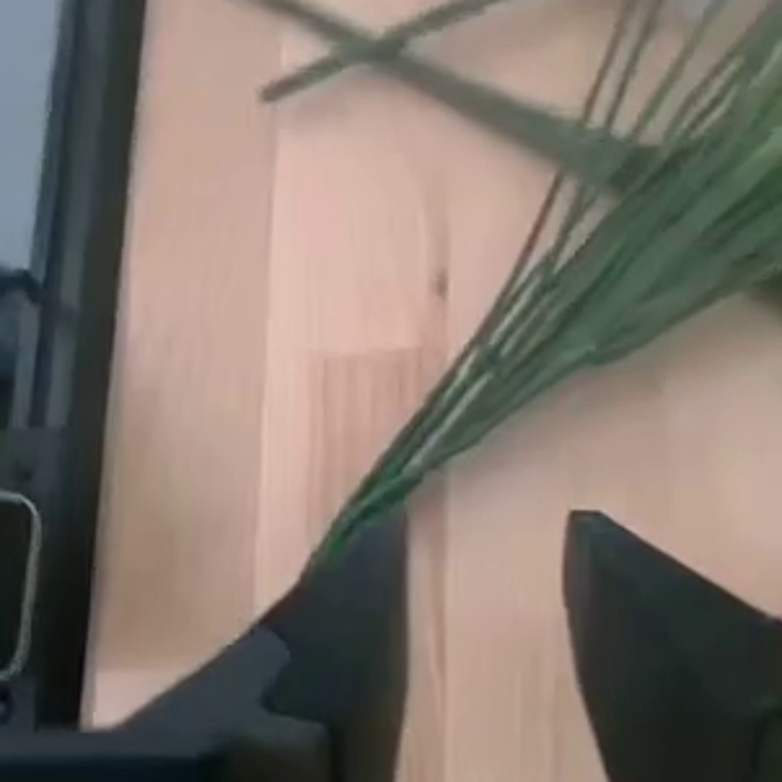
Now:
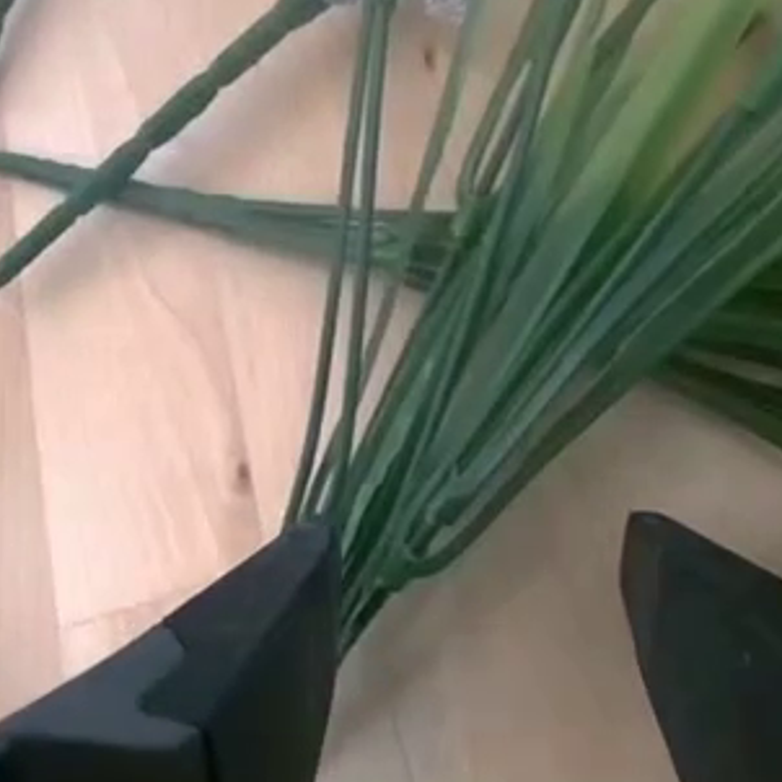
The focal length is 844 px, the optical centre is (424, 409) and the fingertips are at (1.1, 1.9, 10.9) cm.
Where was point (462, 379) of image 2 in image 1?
[641, 256]
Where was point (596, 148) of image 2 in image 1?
[773, 133]
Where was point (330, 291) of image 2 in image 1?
[555, 178]
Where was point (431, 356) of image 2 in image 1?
[620, 236]
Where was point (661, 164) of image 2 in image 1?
out of view
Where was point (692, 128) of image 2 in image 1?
out of view
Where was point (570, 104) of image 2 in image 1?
[763, 98]
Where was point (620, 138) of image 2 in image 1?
out of view
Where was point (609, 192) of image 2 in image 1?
[774, 163]
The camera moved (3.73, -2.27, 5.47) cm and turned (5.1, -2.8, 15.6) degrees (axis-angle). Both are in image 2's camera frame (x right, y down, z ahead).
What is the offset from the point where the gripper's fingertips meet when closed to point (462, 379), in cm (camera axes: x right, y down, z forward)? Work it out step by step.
In image 1: (641, 256)
Lens distortion: small
Without the rotation = (641, 256) rotated by (-5.1, 2.8, -15.6) degrees = (642, 272)
Parallax in x = 642 - 462 = 180 px
Pixels from centre = 642 - 424 = 218 px
Depth = (focal length * move right - pixels from centre * move ahead) / parallax = (844 * 3.73 - 218 * 5.47) / 180 = (3148.12 - 1192.46) / 180 = 1955.66 / 180 = 10.9 cm
Right of the camera = (x - centre x) * depth / focal length = (462 - 424) * 10.9 / 844 = 0.5 cm
Down from the camera = (y - centre y) * depth / focal length = (379 - 409) * 10.9 / 844 = -0.4 cm
From the fingertips = (right, down, depth) - fingertips = (0.5, -0.4, 10.9) - (1.1, 1.9, 10.9) = (-0.6, -2.3, 0.0) cm
Is that point where the fingertips would close? no
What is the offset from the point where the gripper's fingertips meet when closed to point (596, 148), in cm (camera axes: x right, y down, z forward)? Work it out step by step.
In image 1: (773, 133)
Lens distortion: small
Without the rotation = (773, 133) rotated by (-5.1, 2.8, -15.6) degrees = (734, 121)
Parallax in x = 734 - 596 = 138 px
Pixels from centre = 734 - 424 = 310 px
Depth = (focal length * move right - pixels from centre * move ahead) / parallax = (844 * 3.73 - 310 * 5.47) / 138 = (3148.12 - 1695.7) / 138 = 1452.42 / 138 = 10.5 cm
Right of the camera = (x - centre x) * depth / focal length = (596 - 424) * 10.5 / 844 = 2.1 cm
Down from the camera = (y - centre y) * depth / focal length = (148 - 409) * 10.5 / 844 = -3.2 cm
From the fingertips = (right, down, depth) - fingertips = (2.1, -3.2, 10.5) - (1.1, 1.9, 10.9) = (1.0, -5.1, -0.4) cm
Is that point where the fingertips would close? no
